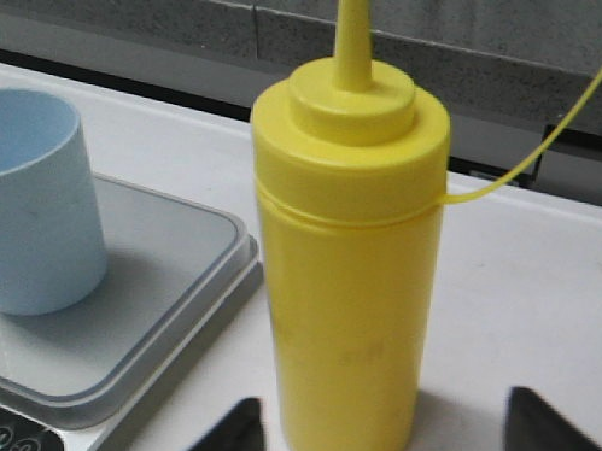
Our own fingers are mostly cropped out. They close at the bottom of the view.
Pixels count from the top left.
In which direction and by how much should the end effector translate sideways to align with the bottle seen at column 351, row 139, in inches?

0.5 inches left

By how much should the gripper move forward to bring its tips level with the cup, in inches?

5.5 inches

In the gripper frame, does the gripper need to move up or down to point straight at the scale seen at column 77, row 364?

Down

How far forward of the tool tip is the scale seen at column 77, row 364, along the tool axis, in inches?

5.2 inches

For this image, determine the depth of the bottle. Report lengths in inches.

6.5 inches

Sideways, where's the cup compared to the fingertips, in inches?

5.6 inches left

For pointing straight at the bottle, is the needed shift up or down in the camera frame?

Up

